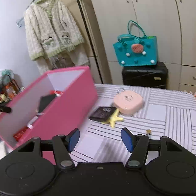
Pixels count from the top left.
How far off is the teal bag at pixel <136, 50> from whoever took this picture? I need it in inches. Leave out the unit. 28.6
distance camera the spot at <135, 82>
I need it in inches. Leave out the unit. 33.7
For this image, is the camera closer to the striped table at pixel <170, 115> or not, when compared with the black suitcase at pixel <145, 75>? yep
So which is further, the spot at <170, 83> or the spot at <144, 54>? spot at <170, 83>
